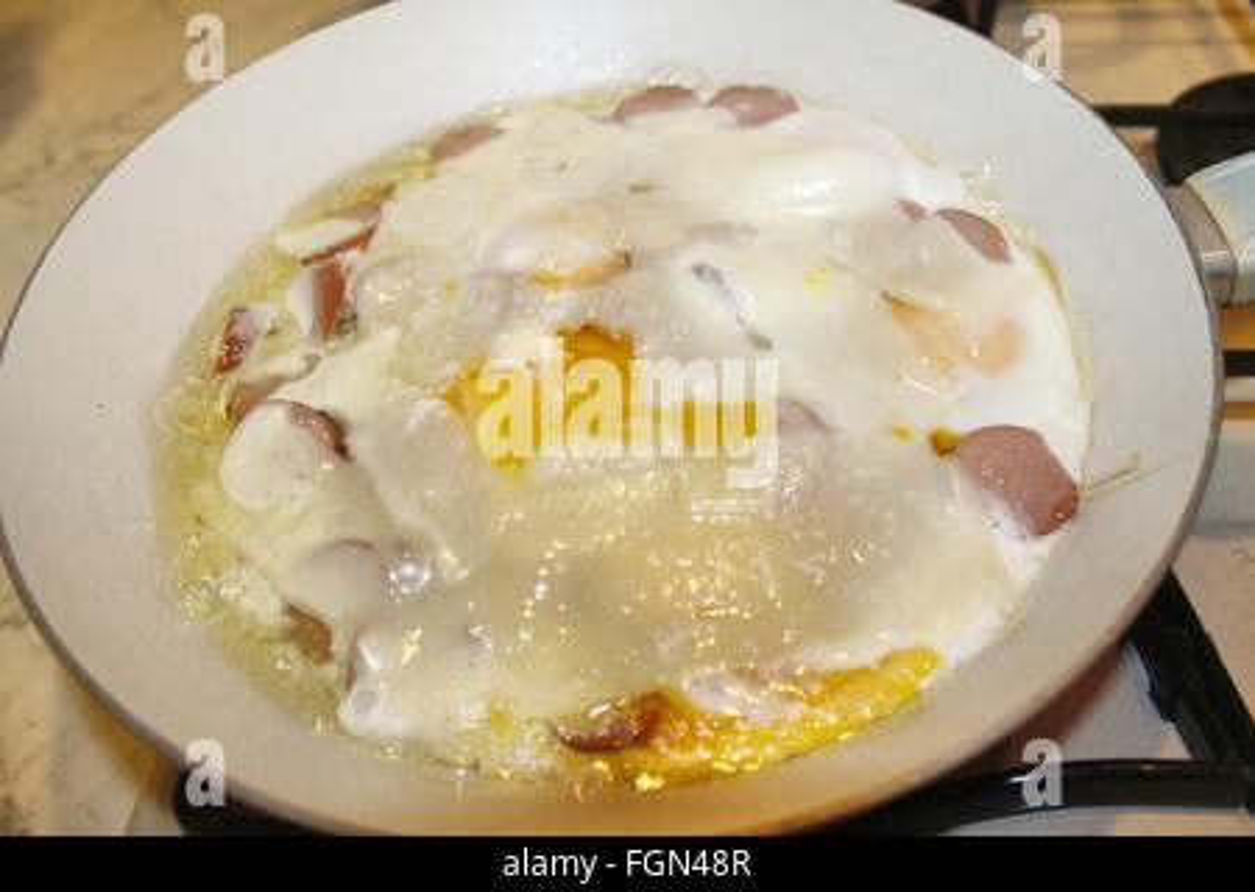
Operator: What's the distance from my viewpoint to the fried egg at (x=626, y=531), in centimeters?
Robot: The depth of the fried egg at (x=626, y=531) is 39.9 cm.
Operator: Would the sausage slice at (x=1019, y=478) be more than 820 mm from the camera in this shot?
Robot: no
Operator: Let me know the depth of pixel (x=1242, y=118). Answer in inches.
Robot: The range from the camera to pixel (x=1242, y=118) is 19.7 in.
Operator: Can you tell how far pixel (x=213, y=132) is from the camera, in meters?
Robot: Pixel (x=213, y=132) lies at roughly 0.490 m from the camera.
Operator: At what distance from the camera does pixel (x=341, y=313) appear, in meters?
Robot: Along the camera's viewing axis, pixel (x=341, y=313) is 0.460 m out.
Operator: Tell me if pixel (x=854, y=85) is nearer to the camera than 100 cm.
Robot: yes
